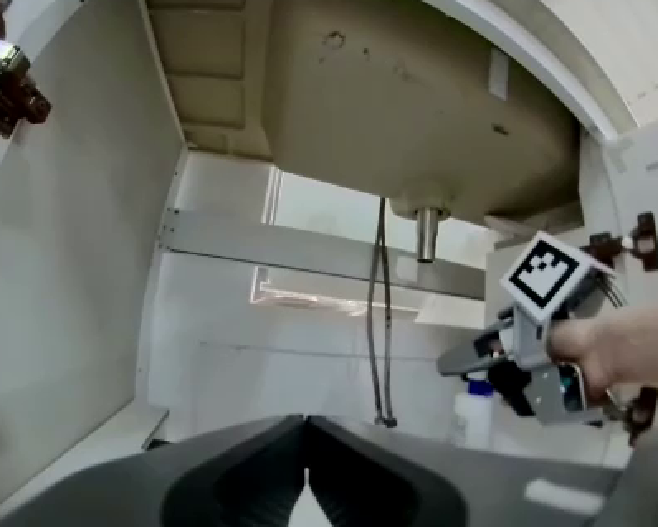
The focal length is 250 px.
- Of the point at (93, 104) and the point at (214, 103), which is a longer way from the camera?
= point at (214, 103)
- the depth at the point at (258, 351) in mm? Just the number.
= 473
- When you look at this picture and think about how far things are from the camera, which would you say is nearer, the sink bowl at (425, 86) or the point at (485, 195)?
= sink bowl at (425, 86)
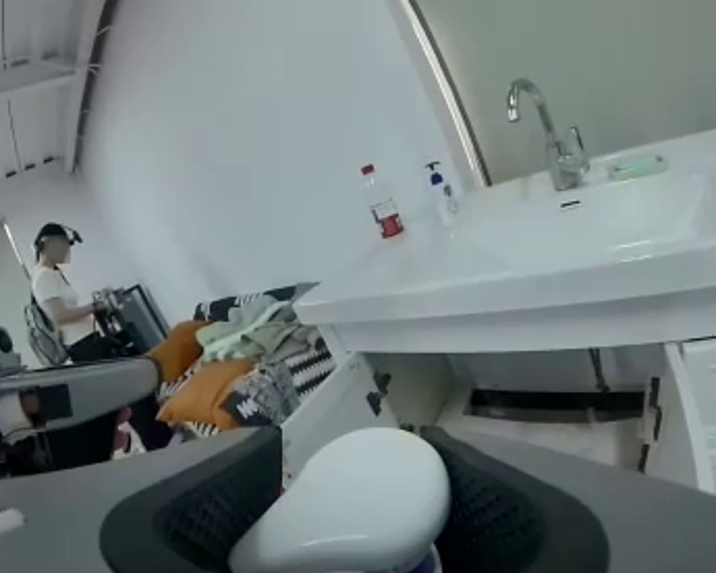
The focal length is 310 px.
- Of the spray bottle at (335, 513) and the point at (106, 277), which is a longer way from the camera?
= point at (106, 277)
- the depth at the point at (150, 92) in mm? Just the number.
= 1415
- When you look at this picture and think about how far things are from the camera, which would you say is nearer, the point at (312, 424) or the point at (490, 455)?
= point at (490, 455)
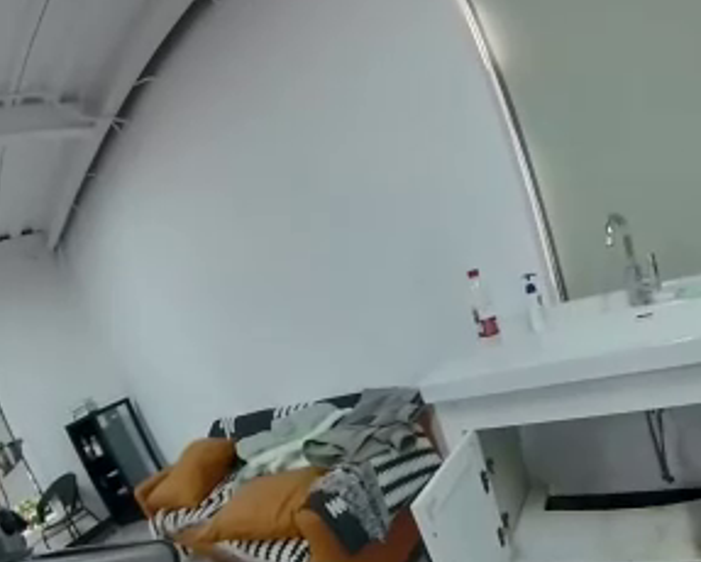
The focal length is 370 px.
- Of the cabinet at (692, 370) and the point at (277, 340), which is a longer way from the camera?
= point at (277, 340)
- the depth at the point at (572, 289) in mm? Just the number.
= 1138
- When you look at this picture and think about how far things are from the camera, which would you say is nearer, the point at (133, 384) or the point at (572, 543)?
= point at (572, 543)
